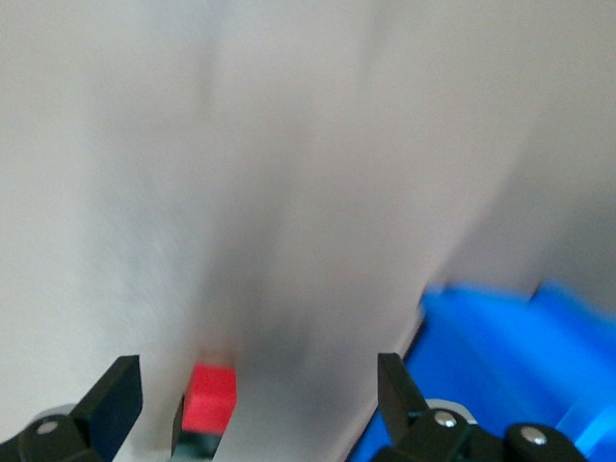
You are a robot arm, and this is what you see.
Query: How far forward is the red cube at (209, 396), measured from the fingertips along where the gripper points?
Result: 0.152 m
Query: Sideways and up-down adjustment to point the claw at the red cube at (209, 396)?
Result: 0.051 m to the left, 0.107 m down
